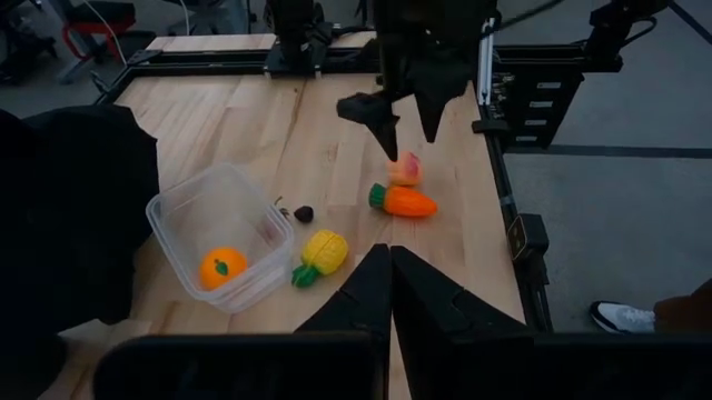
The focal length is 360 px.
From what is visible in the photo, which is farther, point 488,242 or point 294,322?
point 488,242

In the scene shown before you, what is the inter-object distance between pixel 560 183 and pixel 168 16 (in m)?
3.216

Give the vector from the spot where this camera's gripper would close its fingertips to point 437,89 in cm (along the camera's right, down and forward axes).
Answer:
(7.8, -14.6, 29.0)

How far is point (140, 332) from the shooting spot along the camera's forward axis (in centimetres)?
41.4

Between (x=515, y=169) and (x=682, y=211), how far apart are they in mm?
690

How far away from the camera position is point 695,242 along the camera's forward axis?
1.416m

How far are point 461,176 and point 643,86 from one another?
7.600ft

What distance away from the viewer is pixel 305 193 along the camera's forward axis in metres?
0.544

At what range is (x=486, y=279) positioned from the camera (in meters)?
0.438

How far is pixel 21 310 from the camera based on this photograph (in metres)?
0.322

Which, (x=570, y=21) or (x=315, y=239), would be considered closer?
(x=315, y=239)

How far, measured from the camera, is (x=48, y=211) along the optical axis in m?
0.334

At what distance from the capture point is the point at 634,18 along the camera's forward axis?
631 mm

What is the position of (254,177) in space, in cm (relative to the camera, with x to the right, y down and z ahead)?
(-16.6, -4.1, 57.2)

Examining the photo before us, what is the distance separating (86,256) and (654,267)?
1731 mm

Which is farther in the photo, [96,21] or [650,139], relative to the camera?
[96,21]

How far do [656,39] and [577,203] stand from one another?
6.101ft

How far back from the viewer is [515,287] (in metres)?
0.429

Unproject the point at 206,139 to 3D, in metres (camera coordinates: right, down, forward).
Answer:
(-0.272, -0.114, 0.640)

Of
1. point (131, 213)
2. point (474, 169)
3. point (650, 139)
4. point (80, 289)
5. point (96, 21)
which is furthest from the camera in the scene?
point (96, 21)

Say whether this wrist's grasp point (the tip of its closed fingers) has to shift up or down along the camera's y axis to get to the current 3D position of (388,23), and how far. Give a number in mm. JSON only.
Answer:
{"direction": "up", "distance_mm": 211}

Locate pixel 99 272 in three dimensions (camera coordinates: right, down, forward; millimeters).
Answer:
(-273, 74, 376)

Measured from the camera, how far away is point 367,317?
6.4cm

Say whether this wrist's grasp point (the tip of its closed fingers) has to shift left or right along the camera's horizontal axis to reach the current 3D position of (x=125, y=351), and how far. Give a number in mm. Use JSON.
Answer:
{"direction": "left", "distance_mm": 33}

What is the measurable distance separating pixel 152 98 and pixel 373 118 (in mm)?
564

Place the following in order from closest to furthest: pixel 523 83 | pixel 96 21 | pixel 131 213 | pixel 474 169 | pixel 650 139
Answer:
1. pixel 131 213
2. pixel 474 169
3. pixel 523 83
4. pixel 650 139
5. pixel 96 21

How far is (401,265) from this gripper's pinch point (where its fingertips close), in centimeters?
1.9
